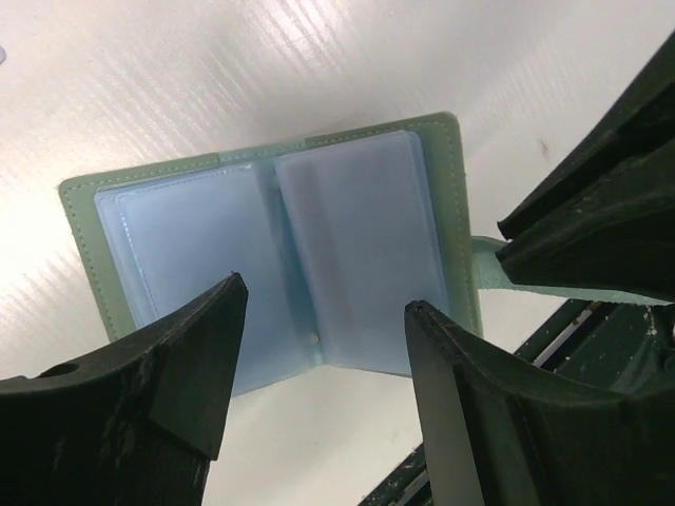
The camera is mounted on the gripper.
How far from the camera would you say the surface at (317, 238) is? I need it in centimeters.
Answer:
15.6 centimeters
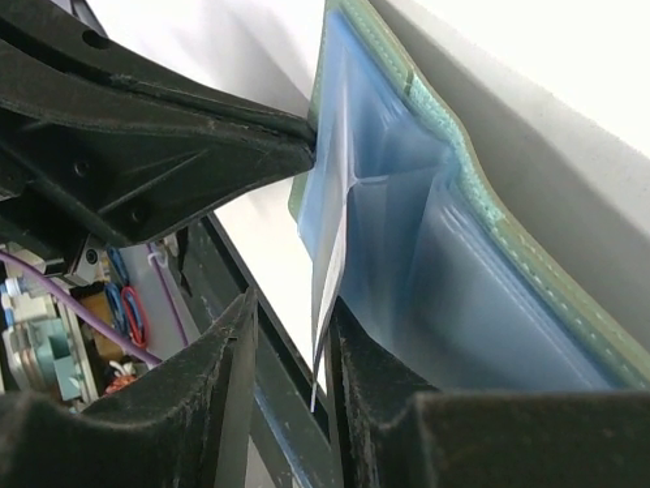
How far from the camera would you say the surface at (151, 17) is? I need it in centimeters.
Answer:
33.6 centimeters
